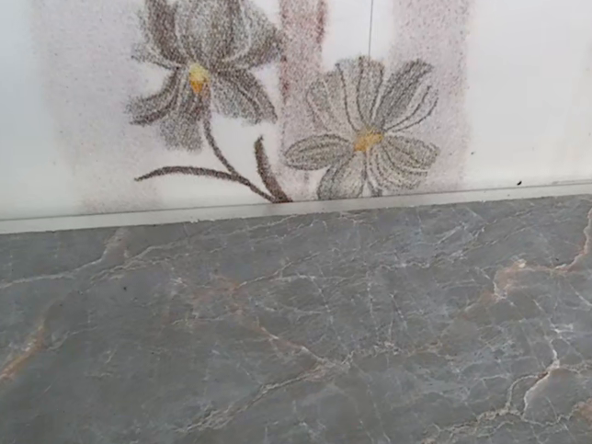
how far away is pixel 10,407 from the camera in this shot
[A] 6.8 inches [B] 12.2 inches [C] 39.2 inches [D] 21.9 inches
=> B
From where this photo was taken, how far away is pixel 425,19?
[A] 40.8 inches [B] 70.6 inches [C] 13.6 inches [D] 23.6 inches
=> C
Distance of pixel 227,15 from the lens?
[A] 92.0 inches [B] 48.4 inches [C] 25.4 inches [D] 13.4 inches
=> D
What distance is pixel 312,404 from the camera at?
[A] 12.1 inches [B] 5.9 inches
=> A
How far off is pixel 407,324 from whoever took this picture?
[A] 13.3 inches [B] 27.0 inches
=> A
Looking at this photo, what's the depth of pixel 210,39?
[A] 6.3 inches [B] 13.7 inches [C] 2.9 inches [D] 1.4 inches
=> B
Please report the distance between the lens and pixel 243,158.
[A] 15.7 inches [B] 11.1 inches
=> A
